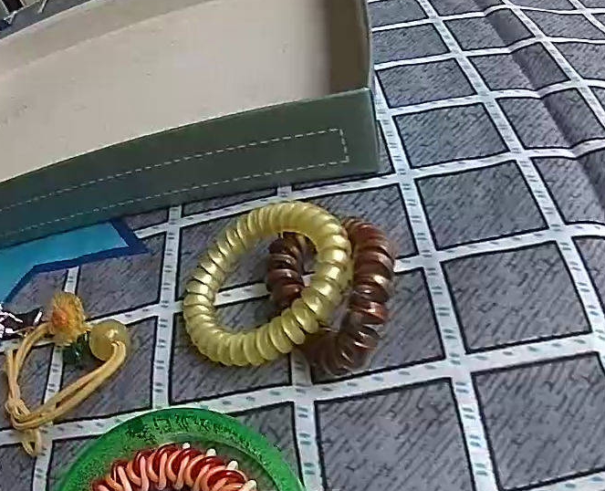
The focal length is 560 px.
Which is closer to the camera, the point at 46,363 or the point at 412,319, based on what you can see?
the point at 412,319

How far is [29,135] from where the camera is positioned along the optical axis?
0.948 feet

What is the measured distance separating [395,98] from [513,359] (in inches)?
5.13

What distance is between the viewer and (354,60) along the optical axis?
0.836 feet

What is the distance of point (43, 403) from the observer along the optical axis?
0.169 m

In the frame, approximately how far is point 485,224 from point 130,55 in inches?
9.69

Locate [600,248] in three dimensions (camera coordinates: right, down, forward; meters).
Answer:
(0.094, -0.003, 0.161)

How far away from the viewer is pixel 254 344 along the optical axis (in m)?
0.151

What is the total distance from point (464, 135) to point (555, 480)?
13.3 centimetres

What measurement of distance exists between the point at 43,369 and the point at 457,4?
0.270 metres

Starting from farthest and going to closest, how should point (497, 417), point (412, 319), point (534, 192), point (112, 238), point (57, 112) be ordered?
point (57, 112) > point (112, 238) > point (534, 192) > point (412, 319) > point (497, 417)

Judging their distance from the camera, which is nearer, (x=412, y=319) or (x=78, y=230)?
(x=412, y=319)

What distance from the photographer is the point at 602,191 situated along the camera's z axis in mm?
176

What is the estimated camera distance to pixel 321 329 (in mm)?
152

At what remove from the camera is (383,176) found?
20.2 centimetres

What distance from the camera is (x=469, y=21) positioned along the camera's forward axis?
0.877 ft

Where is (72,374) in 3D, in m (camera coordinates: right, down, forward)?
(-0.078, 0.041, 0.175)
